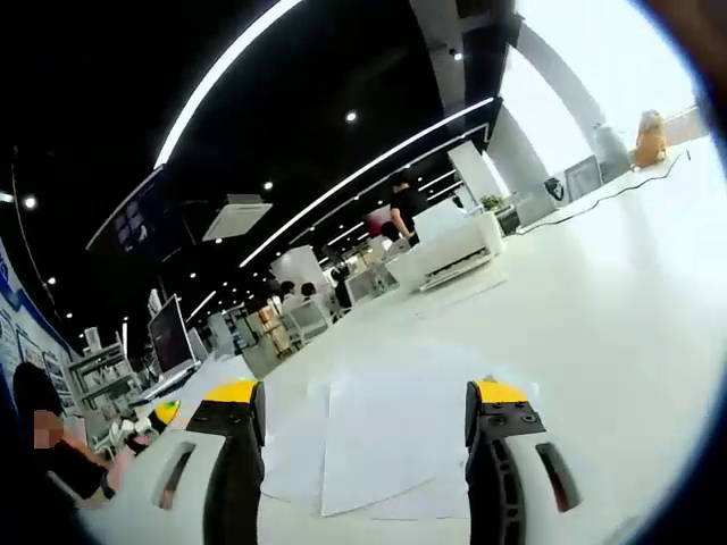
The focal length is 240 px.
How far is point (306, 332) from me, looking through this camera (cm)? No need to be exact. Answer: About 304 cm from the camera.
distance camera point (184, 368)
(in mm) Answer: Roughly 554 mm from the viewpoint.
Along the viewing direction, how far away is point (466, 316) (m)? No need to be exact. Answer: That's 0.41 m.
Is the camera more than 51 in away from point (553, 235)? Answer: no
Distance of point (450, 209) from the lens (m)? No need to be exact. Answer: Looks like 1.01 m.
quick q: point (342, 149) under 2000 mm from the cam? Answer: no
